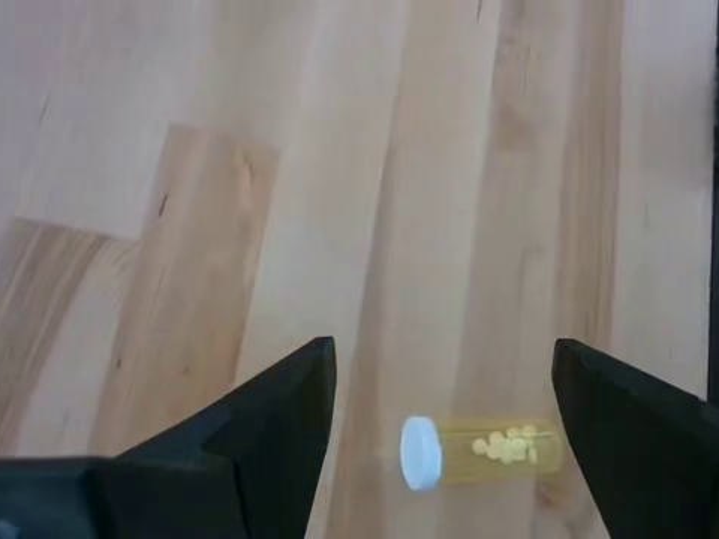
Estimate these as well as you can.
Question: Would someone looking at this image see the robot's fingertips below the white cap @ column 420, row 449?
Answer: No.

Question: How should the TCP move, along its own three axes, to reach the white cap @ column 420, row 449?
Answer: 0.004 m to the left, then 0.070 m down, then 0.053 m forward.

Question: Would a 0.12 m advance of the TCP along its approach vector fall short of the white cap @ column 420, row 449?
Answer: No.

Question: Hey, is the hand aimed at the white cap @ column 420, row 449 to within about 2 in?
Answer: No.

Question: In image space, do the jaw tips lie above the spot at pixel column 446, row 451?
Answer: Yes.

